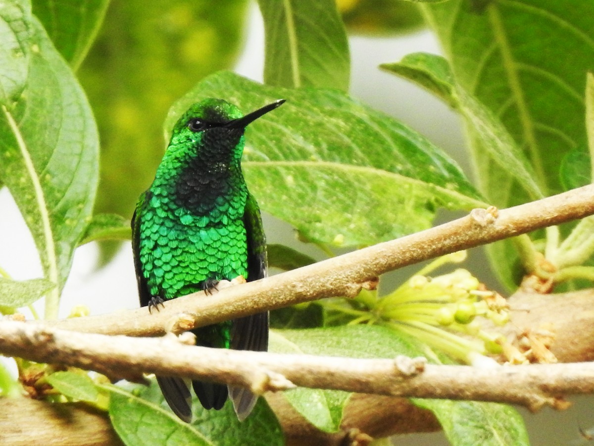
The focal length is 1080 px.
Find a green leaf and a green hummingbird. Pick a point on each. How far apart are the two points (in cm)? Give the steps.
Green leaf: pixel (338, 164), depth ≈ 24.9 cm
Green hummingbird: pixel (203, 239), depth ≈ 25.4 cm
Difference across the image ≈ 3.6 cm
Depth difference = 25.4 - 24.9 = 0.5 cm
Distance = √(difference across the image² + depth difference²) = √(3.6² + 0.5²) = 3.6 cm
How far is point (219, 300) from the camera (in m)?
0.195
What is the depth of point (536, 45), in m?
0.309
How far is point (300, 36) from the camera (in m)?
0.323
